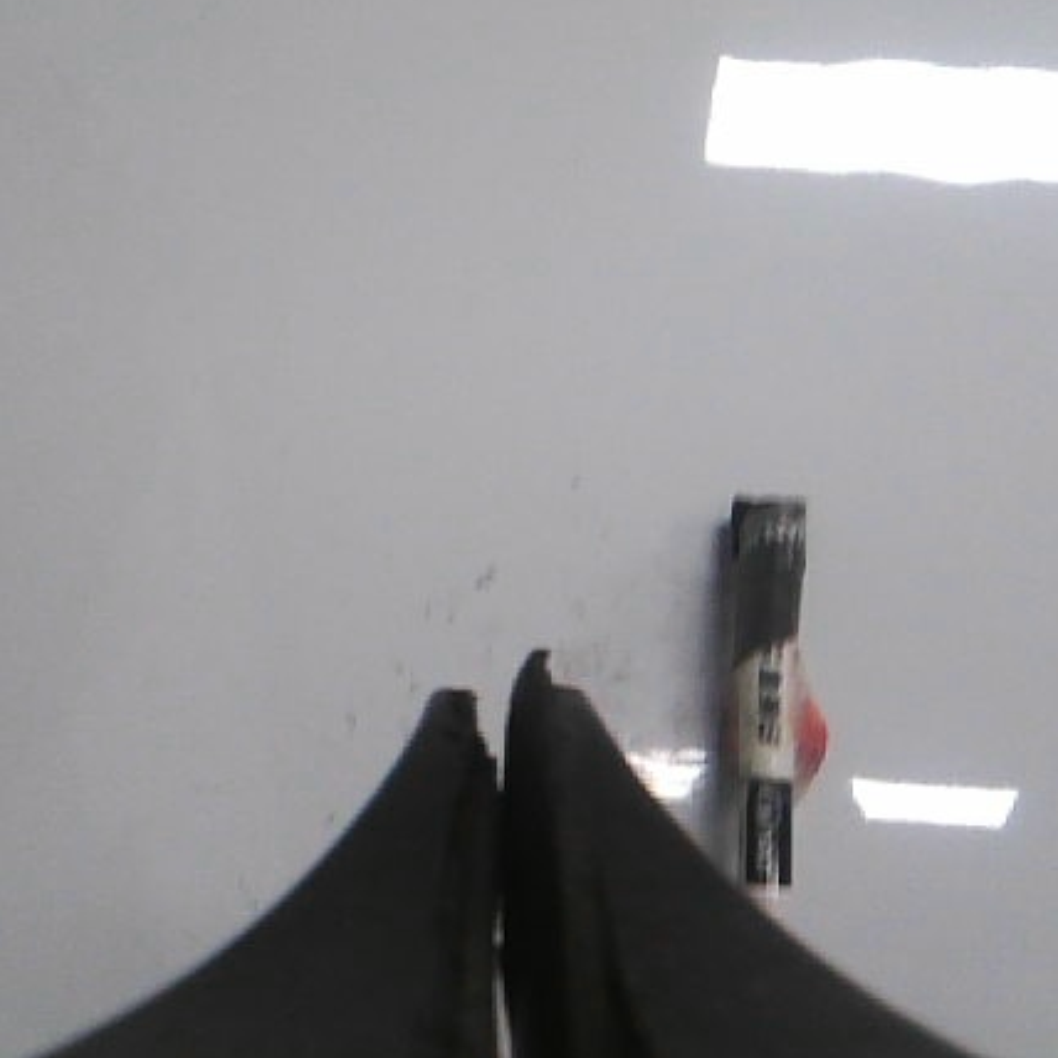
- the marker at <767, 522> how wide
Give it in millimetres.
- 18 millimetres
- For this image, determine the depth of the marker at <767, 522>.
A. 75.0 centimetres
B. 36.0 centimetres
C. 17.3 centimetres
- B. 36.0 centimetres
